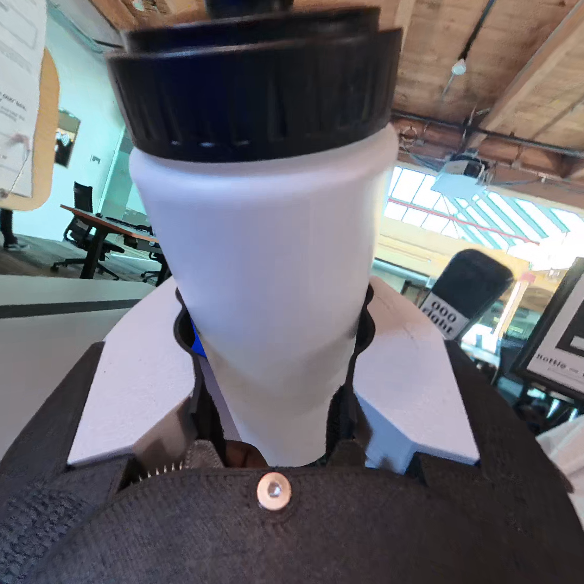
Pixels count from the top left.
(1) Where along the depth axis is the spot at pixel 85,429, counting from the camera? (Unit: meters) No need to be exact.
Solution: 0.06m
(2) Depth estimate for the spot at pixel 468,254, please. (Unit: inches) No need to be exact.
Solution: 9in
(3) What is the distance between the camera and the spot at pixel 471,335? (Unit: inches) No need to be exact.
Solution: 195in
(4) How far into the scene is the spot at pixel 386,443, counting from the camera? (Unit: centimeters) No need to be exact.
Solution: 7cm
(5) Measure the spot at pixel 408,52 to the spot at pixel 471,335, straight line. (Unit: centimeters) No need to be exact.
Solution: 414cm
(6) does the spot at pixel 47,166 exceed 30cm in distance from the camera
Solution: yes
